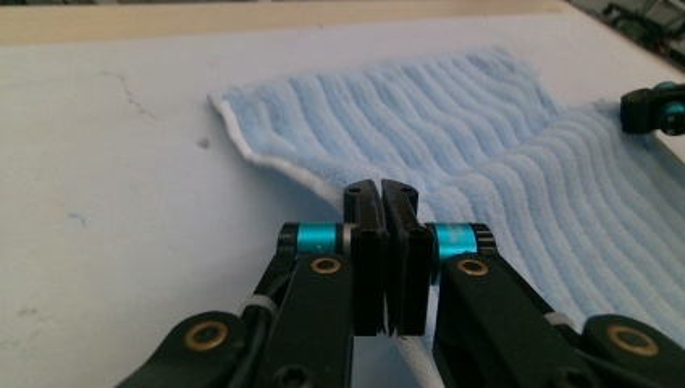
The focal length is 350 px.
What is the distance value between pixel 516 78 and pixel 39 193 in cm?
29.9

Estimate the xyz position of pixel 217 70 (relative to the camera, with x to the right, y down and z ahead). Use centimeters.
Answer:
(-7.3, -7.2, 20.4)

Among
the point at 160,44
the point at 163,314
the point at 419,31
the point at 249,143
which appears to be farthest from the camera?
the point at 419,31

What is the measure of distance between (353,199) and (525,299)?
0.05 m

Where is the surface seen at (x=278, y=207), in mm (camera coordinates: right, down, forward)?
(-28, 6, 154)

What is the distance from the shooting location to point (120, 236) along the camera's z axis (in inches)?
5.10

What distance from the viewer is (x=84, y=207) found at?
13.3cm

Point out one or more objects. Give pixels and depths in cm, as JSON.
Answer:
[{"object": "towel", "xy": [500, 146], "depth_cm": 21.7}]

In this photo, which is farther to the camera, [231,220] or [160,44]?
[160,44]

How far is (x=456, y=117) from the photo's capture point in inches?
8.82

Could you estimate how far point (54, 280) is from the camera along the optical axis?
0.12 meters

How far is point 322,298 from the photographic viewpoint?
2.49 inches

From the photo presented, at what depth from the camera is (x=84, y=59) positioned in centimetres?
18.3

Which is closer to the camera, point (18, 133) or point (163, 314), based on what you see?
point (163, 314)

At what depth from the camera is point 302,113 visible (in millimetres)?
197

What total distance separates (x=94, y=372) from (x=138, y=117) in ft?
0.37

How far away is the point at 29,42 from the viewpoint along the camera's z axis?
18.2 centimetres

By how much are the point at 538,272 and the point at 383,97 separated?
0.13 metres
